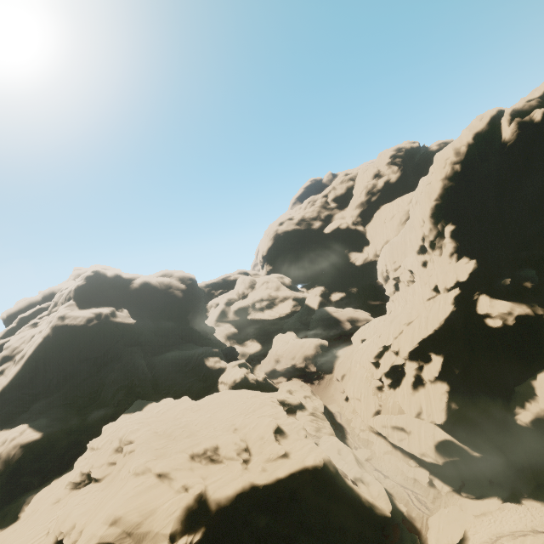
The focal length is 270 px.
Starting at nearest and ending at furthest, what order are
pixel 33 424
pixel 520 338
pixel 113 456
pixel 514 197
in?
pixel 113 456 < pixel 520 338 < pixel 514 197 < pixel 33 424

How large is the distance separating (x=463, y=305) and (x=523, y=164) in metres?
18.6

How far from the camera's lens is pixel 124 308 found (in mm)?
60812

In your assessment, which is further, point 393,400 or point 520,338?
point 393,400

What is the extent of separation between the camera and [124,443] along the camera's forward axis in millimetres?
31266

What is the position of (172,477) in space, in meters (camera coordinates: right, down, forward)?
(-8.91, 18.48, 24.48)

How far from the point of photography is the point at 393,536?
27578mm

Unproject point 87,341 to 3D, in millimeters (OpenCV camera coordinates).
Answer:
(-33666, 12615, 49531)

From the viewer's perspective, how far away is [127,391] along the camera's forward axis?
4694 centimetres

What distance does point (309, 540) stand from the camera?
970 inches

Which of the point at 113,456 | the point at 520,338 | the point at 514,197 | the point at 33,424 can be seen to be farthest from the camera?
the point at 33,424

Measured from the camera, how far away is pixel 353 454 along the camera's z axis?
35938mm

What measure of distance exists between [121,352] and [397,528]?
49848mm

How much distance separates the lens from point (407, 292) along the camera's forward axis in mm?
54688

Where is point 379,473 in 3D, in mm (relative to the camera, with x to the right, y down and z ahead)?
(14367, 26974, 36344)

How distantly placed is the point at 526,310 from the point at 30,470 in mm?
64153

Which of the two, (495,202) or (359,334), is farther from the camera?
(359,334)

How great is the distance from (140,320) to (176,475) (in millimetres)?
42869

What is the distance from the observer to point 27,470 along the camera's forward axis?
113 feet

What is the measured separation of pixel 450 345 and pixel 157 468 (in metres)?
36.3

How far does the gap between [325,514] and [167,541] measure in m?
14.6

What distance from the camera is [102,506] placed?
75.7 feet

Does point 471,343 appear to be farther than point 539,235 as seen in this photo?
No
